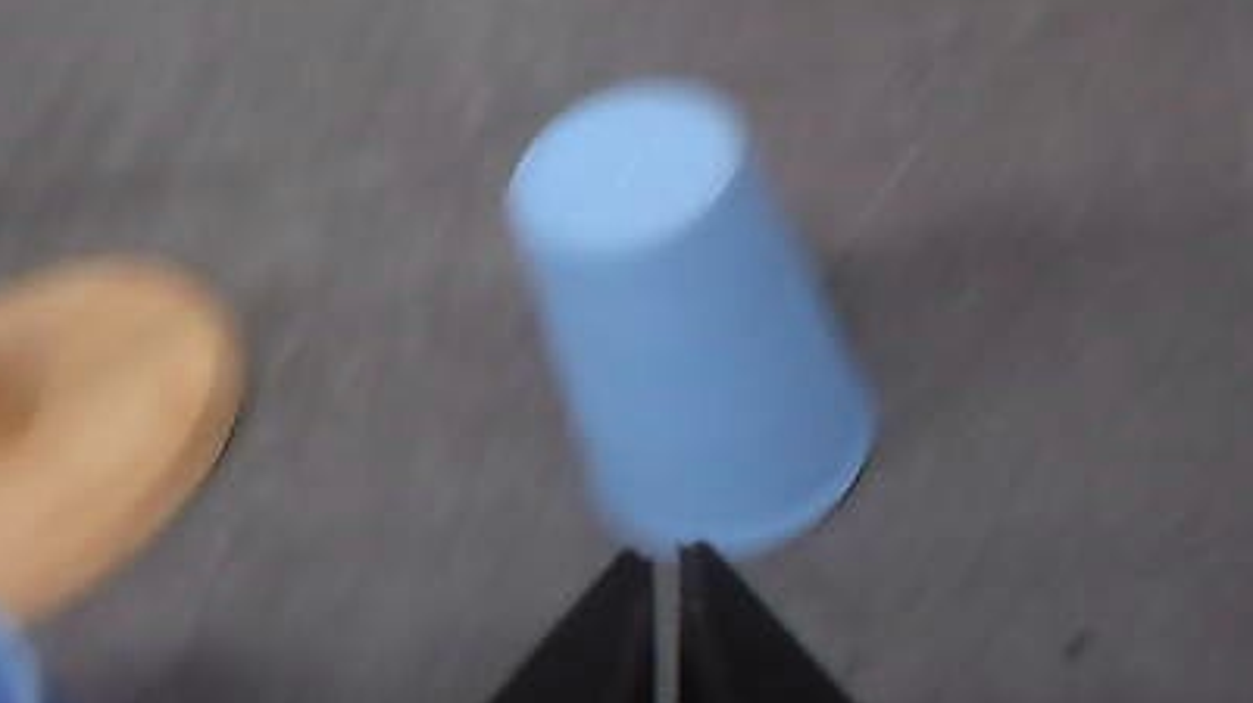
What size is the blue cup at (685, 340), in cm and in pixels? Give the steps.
Actual size ≈ 12.5 cm
Edge pixels: (581, 104), (774, 541)
Size in pixels = √((774 − 581)² + (541 − 104)²) = 478 px
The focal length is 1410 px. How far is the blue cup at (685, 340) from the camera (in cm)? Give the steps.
Distance from the camera = focal length × actual size ÷ size in pixels = 1410 × 12.5 ÷ 478 = 36.9 cm
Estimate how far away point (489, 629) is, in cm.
37.8
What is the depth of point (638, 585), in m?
0.12
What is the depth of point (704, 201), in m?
0.32
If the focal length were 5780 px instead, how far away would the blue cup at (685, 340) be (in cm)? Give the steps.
Distance from the camera = focal length × actual size ÷ size in pixels = 5780 × 12.5 ÷ 478 = 151.2 cm
